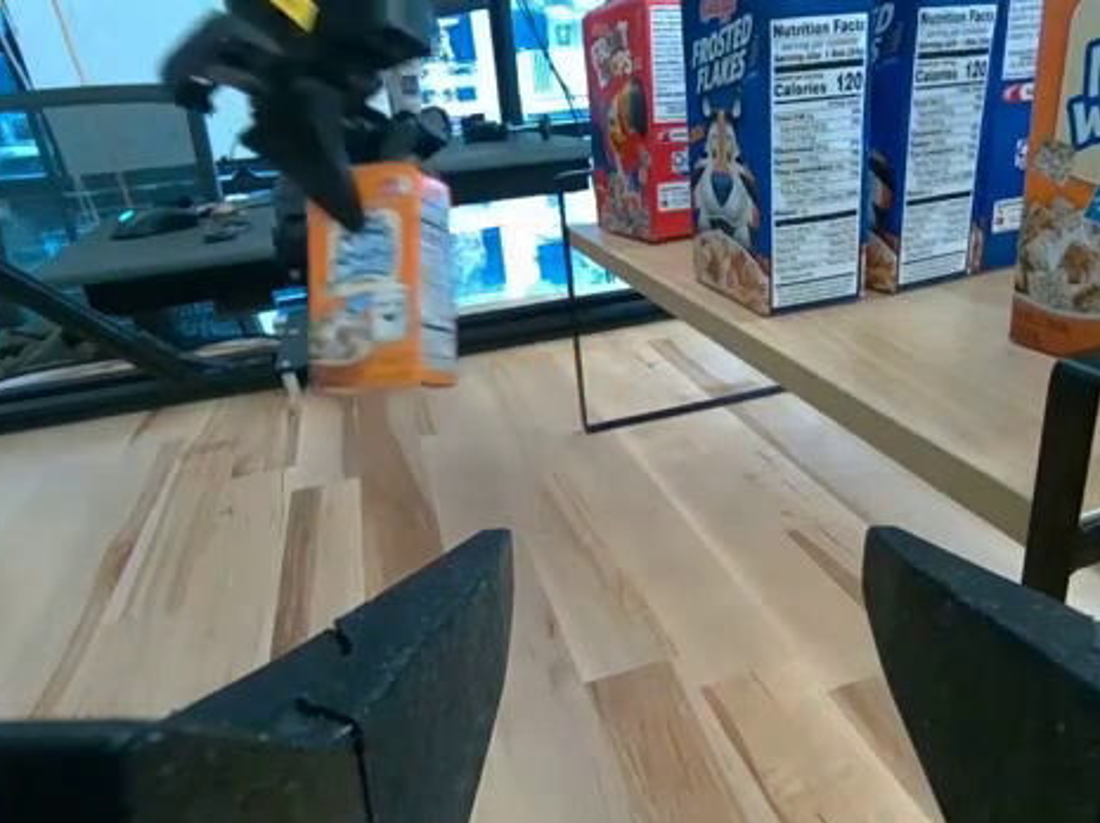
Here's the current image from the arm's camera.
Q: How long is the orange box at (382, 268) at its longest point?
A: roughly 126 millimeters
Q: From this photo, how wide is the orange box at (382, 268)?
A: roughly 83 millimeters
Q: How far off is the orange box at (382, 268) from whoever took this picture?
A: roughly 430 millimeters
Q: Compare the depth of the red box at (639, 83) and the blue box at (777, 55); which is closer to the camera?
A: the blue box
Q: In the actual world, the red box at (639, 83) is how far from the blue box at (777, 55)?
A: roughly 168 millimeters
